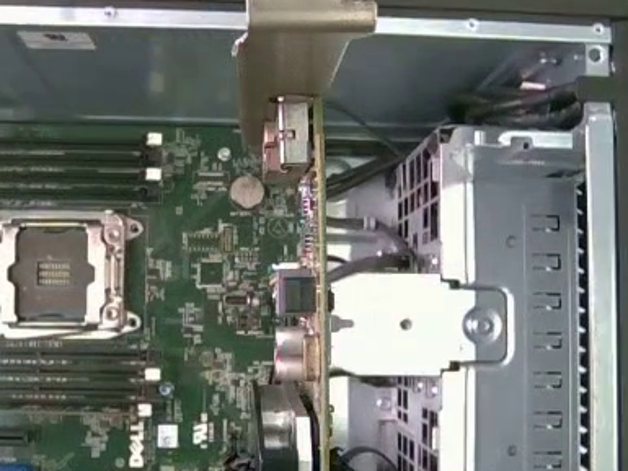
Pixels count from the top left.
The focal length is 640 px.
depth reading for the gpu at (302, 303) (metres)	0.151
farther object (the spot at pixel (284, 90) | the spot at pixel (157, 129))	spot at pixel (157, 129)
the spot at pixel (408, 354) vs the spot at pixel (188, 152) farther	spot at pixel (188, 152)
camera depth of the spot at pixel (238, 5) (metres)	0.247
camera range to the spot at pixel (48, 279) (metres)	0.364
the spot at pixel (237, 261) camera depth (metres)	0.382
